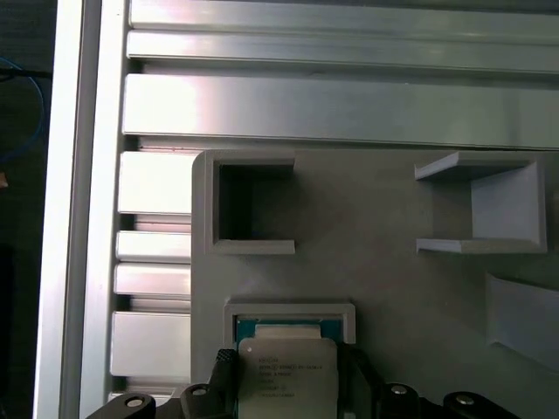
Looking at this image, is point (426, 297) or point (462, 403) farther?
point (426, 297)

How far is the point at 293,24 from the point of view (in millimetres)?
176

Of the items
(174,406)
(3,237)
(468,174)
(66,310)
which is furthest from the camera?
(3,237)

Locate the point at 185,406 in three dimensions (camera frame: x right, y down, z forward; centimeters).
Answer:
(-2.7, 5.5, 9.7)

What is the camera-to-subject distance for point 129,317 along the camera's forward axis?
0.169 meters

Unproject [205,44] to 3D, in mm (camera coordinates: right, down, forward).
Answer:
(-38, -87, 175)

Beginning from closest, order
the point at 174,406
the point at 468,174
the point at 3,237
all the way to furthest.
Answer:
the point at 174,406, the point at 468,174, the point at 3,237

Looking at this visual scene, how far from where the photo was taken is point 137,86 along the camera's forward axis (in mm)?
174

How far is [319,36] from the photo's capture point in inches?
6.91

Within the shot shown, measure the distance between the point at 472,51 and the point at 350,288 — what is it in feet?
0.447

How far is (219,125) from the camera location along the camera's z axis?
17.3 centimetres

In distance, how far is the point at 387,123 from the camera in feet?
0.568

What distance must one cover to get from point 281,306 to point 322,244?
35mm

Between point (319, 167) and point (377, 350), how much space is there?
0.300 ft

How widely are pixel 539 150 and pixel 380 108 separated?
0.085 metres

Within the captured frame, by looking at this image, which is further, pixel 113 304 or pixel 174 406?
pixel 113 304

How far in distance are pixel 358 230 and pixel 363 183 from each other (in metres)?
0.022

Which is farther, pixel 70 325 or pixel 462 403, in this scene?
pixel 70 325

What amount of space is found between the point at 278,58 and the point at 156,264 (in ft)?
0.397

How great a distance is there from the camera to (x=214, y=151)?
0.435 feet

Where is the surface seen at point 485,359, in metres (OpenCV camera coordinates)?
(0.098, 0.070, 0.164)

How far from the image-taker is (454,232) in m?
0.165

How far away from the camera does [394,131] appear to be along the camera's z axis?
17.3 centimetres
